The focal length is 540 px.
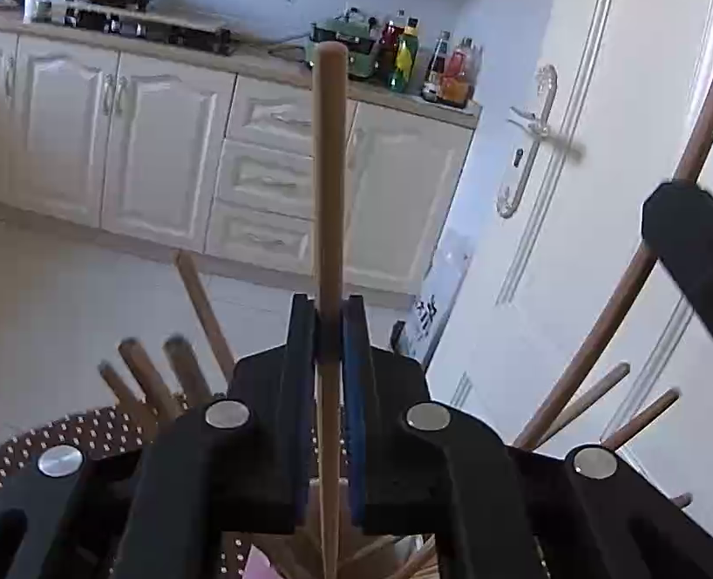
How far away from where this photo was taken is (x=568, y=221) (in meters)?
0.638

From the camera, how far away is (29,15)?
1242 mm

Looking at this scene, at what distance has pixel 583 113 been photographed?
613mm

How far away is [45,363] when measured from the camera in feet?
3.677

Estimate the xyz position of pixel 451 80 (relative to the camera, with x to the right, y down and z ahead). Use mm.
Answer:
(284, -601, 1499)

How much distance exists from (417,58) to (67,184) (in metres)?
1.161

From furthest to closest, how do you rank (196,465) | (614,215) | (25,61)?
(25,61) > (614,215) > (196,465)

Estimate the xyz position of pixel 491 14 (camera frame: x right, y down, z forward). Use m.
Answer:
(0.413, -0.795, 1.437)

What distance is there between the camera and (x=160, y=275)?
158.5 cm

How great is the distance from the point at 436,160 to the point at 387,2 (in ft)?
1.893

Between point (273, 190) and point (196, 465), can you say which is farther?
point (273, 190)

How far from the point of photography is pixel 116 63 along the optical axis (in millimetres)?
1311

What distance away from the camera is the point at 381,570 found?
19.4 centimetres

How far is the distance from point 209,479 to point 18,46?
65.21 inches

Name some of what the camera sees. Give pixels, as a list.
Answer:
- wooden chopstick (329, 198)

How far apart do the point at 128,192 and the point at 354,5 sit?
936mm

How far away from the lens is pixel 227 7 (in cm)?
154.8

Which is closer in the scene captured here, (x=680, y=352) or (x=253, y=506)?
(x=253, y=506)
